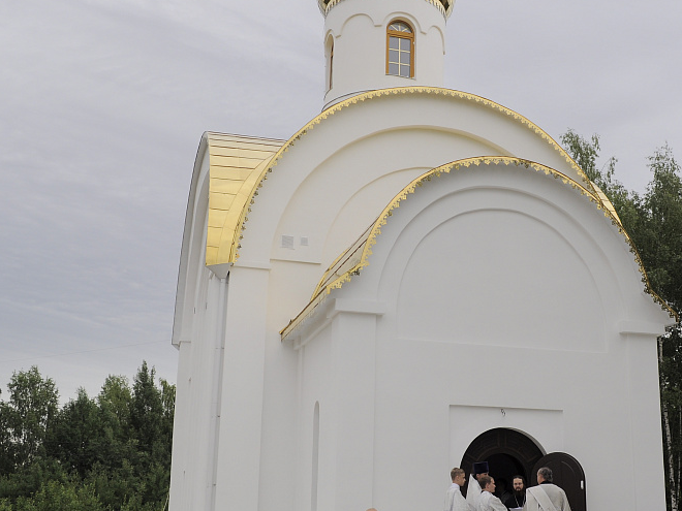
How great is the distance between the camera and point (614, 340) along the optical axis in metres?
10.6

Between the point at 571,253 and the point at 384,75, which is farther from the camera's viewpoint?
the point at 384,75

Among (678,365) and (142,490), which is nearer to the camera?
(678,365)

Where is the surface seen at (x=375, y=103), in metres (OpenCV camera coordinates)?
(0.50, -2.18, 12.55)

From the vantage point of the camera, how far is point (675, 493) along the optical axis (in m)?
19.1

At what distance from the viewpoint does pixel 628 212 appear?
2022 centimetres

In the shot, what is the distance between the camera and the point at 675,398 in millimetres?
19349

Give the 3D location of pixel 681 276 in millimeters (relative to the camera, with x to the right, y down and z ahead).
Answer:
(7798, 477, 19615)

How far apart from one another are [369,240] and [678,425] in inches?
538

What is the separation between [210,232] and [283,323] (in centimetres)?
157

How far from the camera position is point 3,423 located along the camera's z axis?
39642 mm

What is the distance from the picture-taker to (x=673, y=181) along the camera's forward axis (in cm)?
2135

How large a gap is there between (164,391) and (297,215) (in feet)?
95.2

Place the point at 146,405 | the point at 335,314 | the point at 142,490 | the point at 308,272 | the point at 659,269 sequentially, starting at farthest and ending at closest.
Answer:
the point at 146,405
the point at 142,490
the point at 659,269
the point at 308,272
the point at 335,314

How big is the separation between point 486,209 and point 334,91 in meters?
5.24

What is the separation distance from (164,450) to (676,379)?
22.9m

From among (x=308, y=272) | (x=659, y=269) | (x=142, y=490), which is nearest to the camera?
(x=308, y=272)

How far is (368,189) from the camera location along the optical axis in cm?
1248

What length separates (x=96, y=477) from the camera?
32314mm

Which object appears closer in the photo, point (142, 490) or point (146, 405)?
point (142, 490)

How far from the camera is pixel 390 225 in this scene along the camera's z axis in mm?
10038

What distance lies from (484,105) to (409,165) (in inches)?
57.5

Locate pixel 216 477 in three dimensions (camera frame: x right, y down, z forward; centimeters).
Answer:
(-150, 269, 1096)
